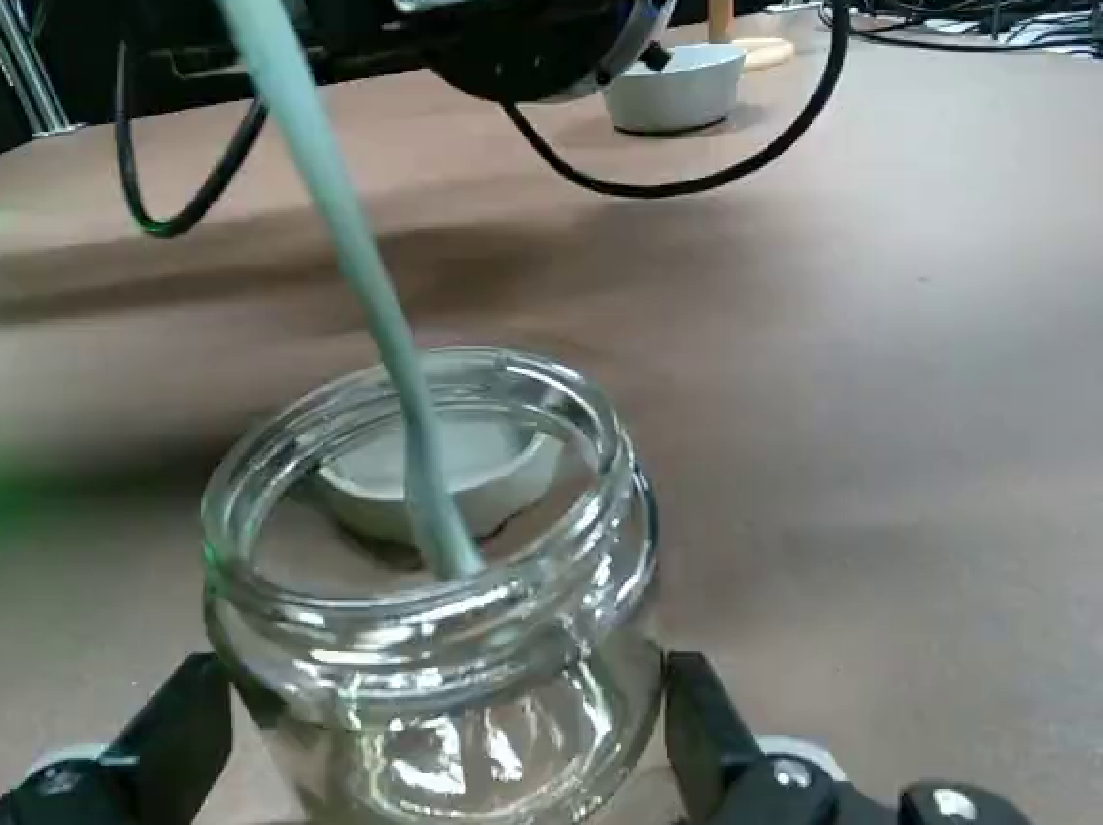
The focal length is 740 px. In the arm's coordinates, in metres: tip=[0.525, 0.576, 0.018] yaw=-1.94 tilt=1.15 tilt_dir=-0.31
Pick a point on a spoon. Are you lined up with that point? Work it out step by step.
Spoon: at (331, 190)
Spot straight below the gripper: (466, 711)
Gap right in the picture ≈ -0.006 m
Gap up in the picture ≈ 0.020 m
Picture right, in the arm's axes = (cos(yaw), sin(yaw)) = (cos(-1.94), sin(-1.94)) = (-0.361, -0.933)
Picture up, in the arm's axes = (-sin(yaw), cos(yaw)) = (0.933, -0.361)
Move = gap right × picture right + gap up × picture up = -0.006 × (-0.361, -0.933) + 0.020 × (0.933, -0.361) = (0.021, -0.002) m
Target = tip + move = (0.525, 0.576) + (0.021, -0.002) = (0.546, 0.574) m
Length of the move = √(0.021² + (-0.002)²) = 0.021 m
Lined up (within 0.02 m)? 0.021 ≥ 0.02, so no
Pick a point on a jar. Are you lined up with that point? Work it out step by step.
Jar: at (454, 726)
Spot straight below the gripper: (466, 711)
Gap right in the picture ≈ 0.006 m
Gap up in the picture ≈ -0.031 m
Picture right, in the arm's axes = (cos(yaw), sin(yaw)) = (cos(-1.94), sin(-1.94)) = (-0.361, -0.933)
Picture up, in the arm's axes = (-sin(yaw), cos(yaw)) = (0.933, -0.361)
Move = gap right × picture right + gap up × picture up = 0.006 × (-0.361, -0.933) + (-0.031) × (0.933, -0.361) = (-0.031, 0.006) m
Target = tip + move = (0.525, 0.576) + (-0.031, 0.006) = (0.494, 0.582) m
Length of the move = √((-0.031)² + 0.006²) = 0.032 m
Lined up (within 0.02 m)? 0.032 ≥ 0.02, so no
